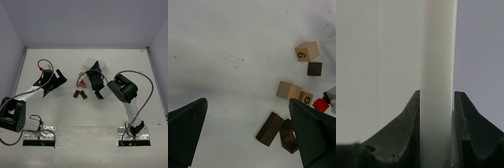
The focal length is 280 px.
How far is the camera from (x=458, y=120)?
0.340 feet

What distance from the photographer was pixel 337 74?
198mm

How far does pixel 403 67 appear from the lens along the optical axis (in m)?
0.197

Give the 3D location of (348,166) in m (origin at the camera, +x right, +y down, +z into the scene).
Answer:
(-0.008, 0.010, 0.035)

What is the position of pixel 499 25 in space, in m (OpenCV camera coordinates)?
(0.093, -0.068, 0.309)

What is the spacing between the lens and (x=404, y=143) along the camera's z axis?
0.080 metres

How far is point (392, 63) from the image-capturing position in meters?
0.196

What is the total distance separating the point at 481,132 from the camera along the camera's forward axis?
3.44 inches

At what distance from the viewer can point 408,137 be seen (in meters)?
0.086

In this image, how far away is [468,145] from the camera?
0.074 metres

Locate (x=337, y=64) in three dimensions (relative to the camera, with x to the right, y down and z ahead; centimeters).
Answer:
(-5.8, -1.4, 19.7)

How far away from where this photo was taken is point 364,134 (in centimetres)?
20.9
